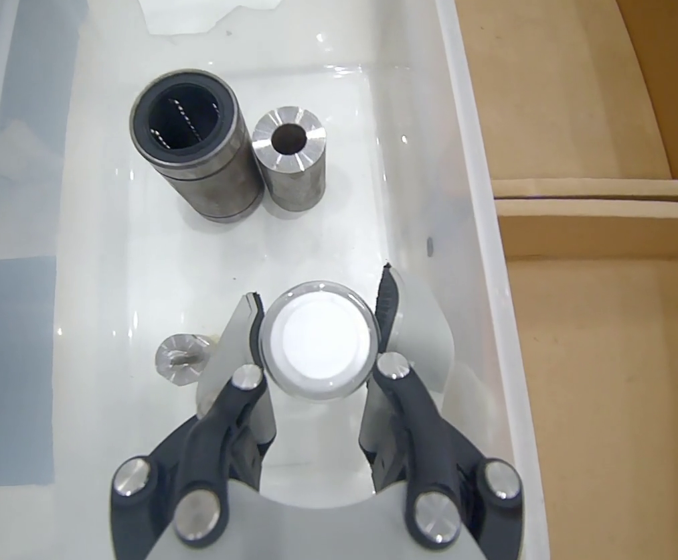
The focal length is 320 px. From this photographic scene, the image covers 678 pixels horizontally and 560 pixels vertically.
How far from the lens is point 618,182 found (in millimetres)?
151

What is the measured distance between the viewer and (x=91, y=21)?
0.575 ft

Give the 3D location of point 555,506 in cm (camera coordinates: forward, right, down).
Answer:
(18.1, 13.3, 13.8)

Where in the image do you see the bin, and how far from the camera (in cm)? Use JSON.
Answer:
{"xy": [491, 276], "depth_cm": 10.9}

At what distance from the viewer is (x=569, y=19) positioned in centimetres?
24.6

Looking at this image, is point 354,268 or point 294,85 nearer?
point 354,268

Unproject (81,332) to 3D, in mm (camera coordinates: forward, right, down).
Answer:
(193, -164, 33)

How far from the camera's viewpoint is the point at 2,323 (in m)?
0.12

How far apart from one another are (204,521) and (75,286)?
21.0 cm

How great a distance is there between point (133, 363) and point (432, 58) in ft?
0.76

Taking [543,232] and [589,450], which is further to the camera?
[589,450]

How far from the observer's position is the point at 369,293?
0.677 feet

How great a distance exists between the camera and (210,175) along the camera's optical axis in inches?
6.10

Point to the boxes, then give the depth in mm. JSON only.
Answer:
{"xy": [616, 356], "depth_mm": 200}

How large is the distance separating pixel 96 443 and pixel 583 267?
0.33 meters

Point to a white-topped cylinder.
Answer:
(318,345)

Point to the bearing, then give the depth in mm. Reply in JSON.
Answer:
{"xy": [196, 148], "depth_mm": 145}

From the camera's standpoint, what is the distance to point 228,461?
0.07 metres

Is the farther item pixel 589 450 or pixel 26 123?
pixel 589 450

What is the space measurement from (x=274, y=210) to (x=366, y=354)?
0.14 m

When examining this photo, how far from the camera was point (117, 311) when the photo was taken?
19.7cm
